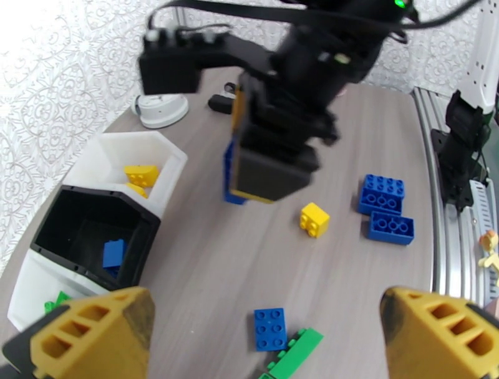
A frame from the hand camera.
Operator: Suppose a depth-based mist overlay is applied to the picture. Which of the long green brick at column 302, row 346 or the yellow brick at column 314, row 220 would be hidden less by the mist?
Robot: The long green brick
Operator: A list sorted from nearest to farthest from the camera puts the long green brick at column 302, row 346 before the yellow brick at column 314, row 220. Is that order correct or wrong?
Robot: Correct
Operator: If I crop a thin strip at a time from the right side, which of the yellow brick at column 314, row 220 or the square blue brick at column 115, row 249 stays in the picture longer?
Robot: The square blue brick
Operator: To carry the square blue brick at column 115, row 249 over to the long green brick at column 302, row 346, should the arm head toward the right side of the frame?
Robot: Yes
Operator: If paint floods the photo upward from the bottom, does the square blue brick at column 115, row 249 stay clear of it longer than the long green brick at column 302, row 346?
Robot: Yes
